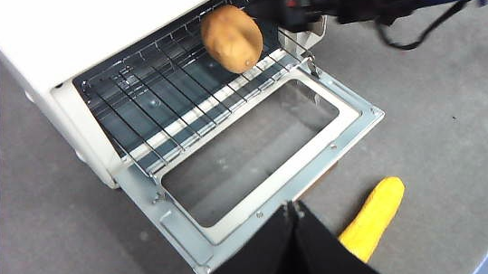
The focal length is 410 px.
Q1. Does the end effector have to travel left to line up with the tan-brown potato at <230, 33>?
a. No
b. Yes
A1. b.

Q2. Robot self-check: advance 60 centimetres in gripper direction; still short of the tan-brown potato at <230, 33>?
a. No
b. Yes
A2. a.

